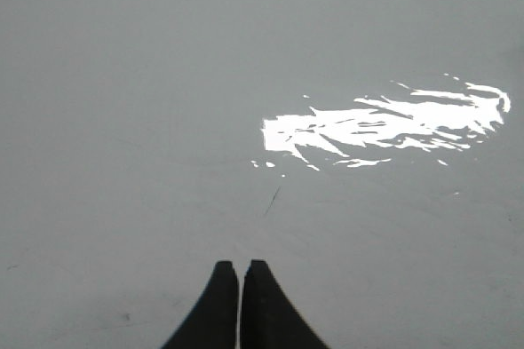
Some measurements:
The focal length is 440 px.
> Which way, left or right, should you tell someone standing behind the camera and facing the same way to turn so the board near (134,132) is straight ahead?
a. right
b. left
b
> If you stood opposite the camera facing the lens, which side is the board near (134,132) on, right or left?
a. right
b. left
a
